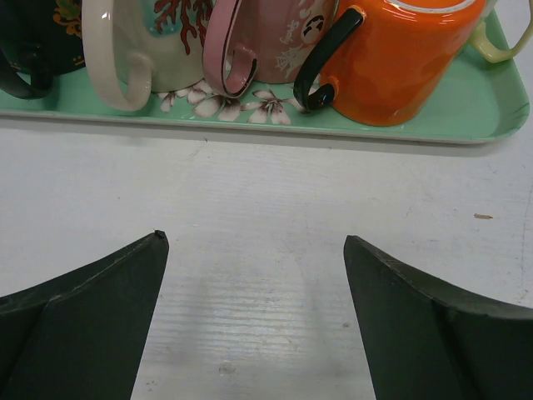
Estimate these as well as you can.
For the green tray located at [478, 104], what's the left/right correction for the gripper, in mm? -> Right: 175mm
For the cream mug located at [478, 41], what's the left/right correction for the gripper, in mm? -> Right: 175mm
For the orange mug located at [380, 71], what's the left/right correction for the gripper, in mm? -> Right: 76mm
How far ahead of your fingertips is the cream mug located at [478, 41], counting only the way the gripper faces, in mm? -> Roughly 188mm
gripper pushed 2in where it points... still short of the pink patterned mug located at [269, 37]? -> Yep
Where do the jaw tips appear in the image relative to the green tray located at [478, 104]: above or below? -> Below
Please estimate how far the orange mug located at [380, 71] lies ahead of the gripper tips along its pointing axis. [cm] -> Roughly 11.4cm
